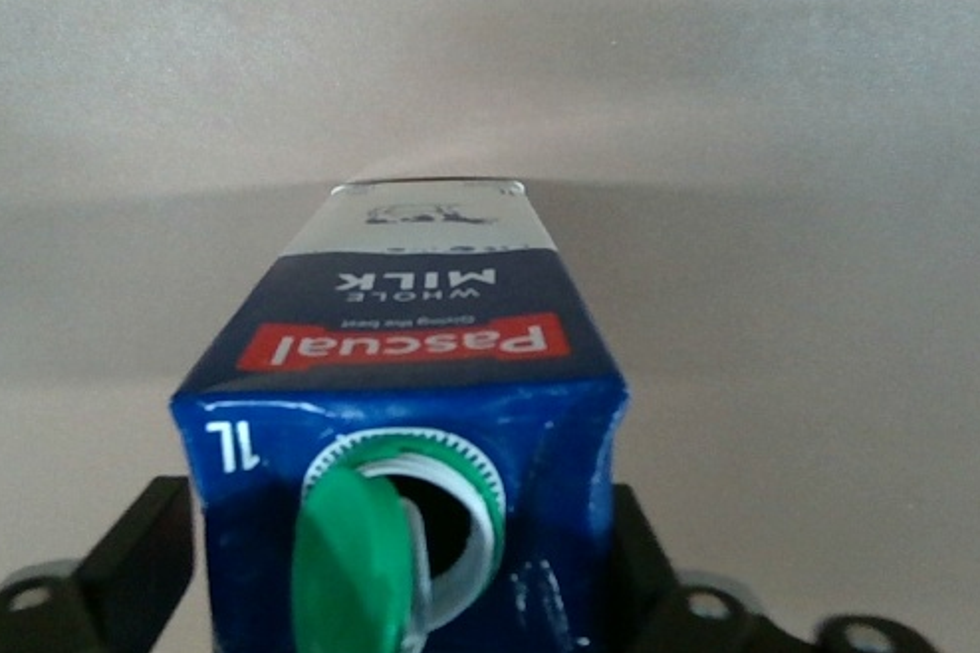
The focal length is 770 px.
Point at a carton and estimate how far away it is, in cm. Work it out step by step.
Location: (397, 419)
Edges: (188, 448), (610, 439)
Apparent size = √((610 - 188)² + (448 - 439)²) = 422 px
Physical size ≈ 6.5 cm
Depth = focal length · physical size / apparent size = 770 · 6.5 / 422 = 11.9 cm
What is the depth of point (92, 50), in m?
0.284
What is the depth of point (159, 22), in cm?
28.2
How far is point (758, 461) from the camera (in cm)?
33.0
